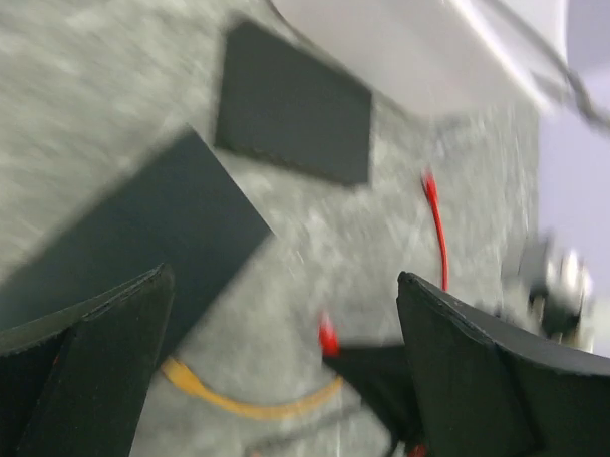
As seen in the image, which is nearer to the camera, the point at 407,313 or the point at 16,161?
the point at 407,313

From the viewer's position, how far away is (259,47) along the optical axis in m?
0.30

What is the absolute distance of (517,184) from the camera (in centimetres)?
69.1

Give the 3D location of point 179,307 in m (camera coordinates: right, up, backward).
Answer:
(-0.079, -0.050, -0.245)

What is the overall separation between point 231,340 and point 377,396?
11.4cm

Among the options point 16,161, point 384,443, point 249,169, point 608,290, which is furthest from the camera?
point 608,290

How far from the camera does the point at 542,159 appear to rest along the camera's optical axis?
2.605ft

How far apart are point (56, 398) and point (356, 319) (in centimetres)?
33.4

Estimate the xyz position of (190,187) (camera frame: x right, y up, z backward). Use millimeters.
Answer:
(-75, 26, -254)

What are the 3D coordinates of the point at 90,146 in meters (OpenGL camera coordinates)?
(-0.132, 0.050, -0.239)

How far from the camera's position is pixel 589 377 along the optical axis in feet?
0.17

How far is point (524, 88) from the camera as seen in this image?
330 mm

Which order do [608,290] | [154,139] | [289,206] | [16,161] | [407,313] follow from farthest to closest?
[608,290]
[289,206]
[154,139]
[16,161]
[407,313]

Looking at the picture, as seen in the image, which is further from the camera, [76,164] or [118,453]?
[76,164]

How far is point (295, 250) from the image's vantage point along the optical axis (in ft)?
1.13

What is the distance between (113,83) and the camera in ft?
0.82

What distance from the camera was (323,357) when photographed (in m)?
0.29

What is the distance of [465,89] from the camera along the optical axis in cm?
37.3

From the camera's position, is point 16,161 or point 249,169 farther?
point 249,169

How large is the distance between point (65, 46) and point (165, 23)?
7.2 centimetres

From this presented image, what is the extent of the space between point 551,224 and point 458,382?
79.5cm

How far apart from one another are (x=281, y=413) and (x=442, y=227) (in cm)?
31.5

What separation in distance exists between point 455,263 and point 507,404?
48.7 centimetres
